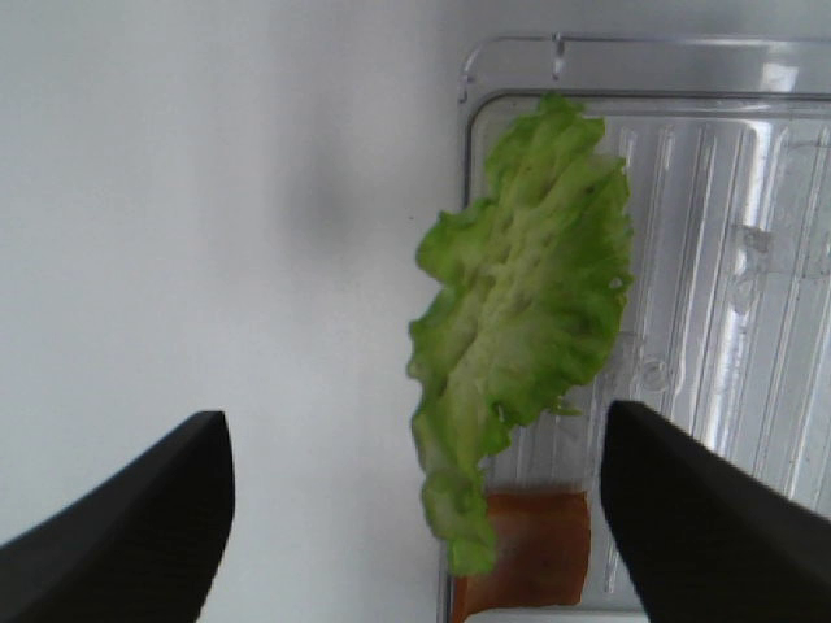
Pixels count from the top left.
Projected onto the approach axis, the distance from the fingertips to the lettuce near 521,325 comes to 7 cm.
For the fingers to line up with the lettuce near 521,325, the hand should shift 3 cm to the right.
